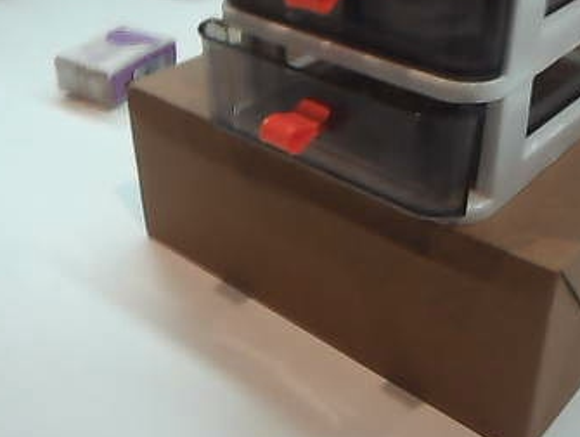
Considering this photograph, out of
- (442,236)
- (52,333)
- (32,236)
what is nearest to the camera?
(442,236)

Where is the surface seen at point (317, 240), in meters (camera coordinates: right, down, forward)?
(0.012, 0.009, 0.331)

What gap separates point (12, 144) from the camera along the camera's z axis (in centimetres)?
53.6

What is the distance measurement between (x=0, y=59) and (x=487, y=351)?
510 millimetres

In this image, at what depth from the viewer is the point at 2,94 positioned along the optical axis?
1.974 ft

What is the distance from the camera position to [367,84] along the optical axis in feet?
0.91

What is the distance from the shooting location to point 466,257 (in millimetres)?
277

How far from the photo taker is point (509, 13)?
0.24 m

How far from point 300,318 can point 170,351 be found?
0.199ft

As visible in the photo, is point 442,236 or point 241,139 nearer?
point 442,236

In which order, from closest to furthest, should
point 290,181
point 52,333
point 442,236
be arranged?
point 442,236
point 290,181
point 52,333

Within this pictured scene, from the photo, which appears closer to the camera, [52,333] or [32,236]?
[52,333]

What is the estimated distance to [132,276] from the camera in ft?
1.36

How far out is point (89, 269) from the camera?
421mm

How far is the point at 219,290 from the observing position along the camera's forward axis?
0.40 metres

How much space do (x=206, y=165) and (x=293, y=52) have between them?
8.8 cm

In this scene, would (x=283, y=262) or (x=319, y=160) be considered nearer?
(x=319, y=160)

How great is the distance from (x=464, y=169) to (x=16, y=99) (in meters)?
0.42

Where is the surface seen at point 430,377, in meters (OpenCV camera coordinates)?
(0.057, 0.064, 0.319)

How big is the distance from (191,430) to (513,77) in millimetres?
190

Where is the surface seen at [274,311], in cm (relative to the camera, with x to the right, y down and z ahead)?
(-0.7, 4.5, 38.3)

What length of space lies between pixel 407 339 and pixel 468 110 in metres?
0.11

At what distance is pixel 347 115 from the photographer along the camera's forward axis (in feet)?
0.92
